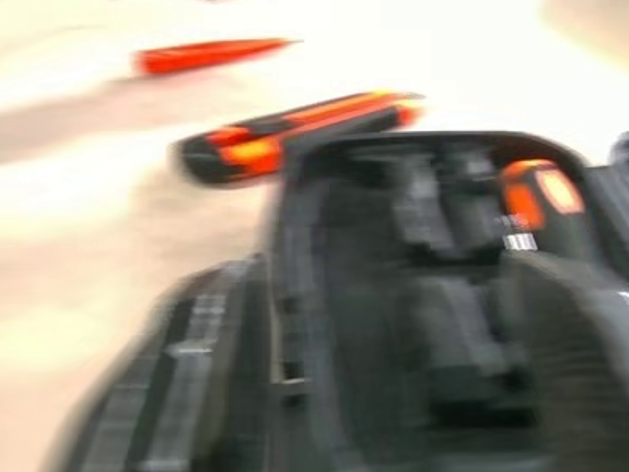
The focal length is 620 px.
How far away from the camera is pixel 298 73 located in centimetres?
39.7

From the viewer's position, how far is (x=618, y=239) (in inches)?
9.27

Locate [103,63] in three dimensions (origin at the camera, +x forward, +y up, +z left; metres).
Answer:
(0.419, 0.117, 0.144)

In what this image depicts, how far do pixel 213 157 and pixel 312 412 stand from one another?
0.523 feet

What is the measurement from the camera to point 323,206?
262mm

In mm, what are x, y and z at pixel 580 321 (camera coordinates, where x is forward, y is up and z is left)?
(75, -10, -32)

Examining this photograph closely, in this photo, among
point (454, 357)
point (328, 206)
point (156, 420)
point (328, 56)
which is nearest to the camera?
point (156, 420)

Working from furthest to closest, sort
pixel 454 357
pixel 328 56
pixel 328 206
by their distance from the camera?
1. pixel 328 56
2. pixel 328 206
3. pixel 454 357

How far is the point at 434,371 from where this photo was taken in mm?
193

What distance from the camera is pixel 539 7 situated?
0.488 metres

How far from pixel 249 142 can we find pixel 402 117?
0.087 meters

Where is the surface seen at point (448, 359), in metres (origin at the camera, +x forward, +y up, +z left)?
(0.196, -0.039, -0.042)

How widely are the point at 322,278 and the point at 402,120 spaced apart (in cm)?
14.1

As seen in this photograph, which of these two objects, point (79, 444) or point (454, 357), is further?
point (454, 357)

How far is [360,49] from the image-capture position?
0.421 m

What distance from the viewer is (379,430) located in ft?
0.607

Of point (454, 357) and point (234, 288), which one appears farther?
point (454, 357)

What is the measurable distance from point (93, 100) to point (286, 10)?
173 mm

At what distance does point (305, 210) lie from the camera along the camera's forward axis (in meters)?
0.253

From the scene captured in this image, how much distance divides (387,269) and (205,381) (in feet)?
0.575

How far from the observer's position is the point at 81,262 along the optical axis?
0.892ft

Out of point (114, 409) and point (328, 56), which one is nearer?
point (114, 409)

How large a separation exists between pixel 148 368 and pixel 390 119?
0.918ft
